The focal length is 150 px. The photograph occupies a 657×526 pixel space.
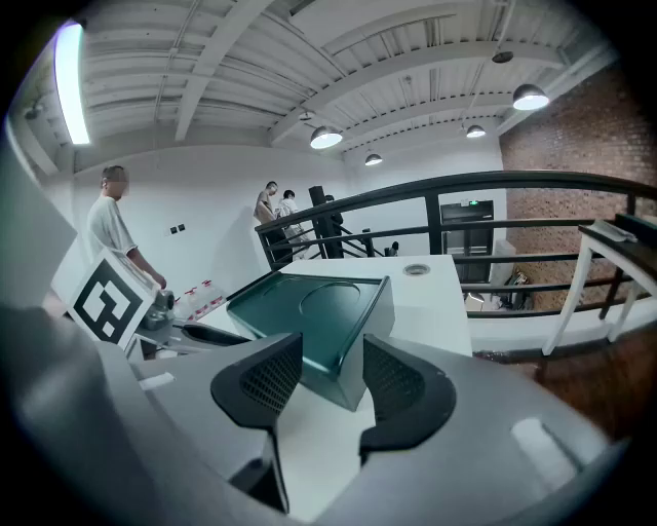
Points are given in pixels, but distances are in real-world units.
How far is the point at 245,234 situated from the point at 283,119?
2487mm

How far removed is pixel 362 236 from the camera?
906 millimetres

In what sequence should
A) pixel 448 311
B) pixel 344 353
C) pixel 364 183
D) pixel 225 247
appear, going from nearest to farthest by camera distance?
pixel 344 353
pixel 448 311
pixel 225 247
pixel 364 183

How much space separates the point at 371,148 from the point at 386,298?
578.1 cm

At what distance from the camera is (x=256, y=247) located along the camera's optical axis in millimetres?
2740

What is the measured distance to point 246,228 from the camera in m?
2.60

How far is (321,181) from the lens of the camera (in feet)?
13.61

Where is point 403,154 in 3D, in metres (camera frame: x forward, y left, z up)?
(3.935, -2.262, 3.231)

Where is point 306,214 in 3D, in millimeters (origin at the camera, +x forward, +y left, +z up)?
(1040, 162, 319)

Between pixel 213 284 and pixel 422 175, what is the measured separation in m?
5.72

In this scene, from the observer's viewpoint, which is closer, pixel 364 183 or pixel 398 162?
pixel 398 162

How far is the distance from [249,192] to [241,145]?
1.02 metres

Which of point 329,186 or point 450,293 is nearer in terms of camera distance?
point 450,293

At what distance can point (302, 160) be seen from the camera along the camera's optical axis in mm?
3593

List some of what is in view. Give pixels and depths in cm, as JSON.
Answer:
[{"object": "box", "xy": [308, 314], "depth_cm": 18.1}]

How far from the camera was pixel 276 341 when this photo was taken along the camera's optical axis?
0.09m

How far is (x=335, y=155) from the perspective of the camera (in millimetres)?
4643

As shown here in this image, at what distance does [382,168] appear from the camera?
4437 millimetres
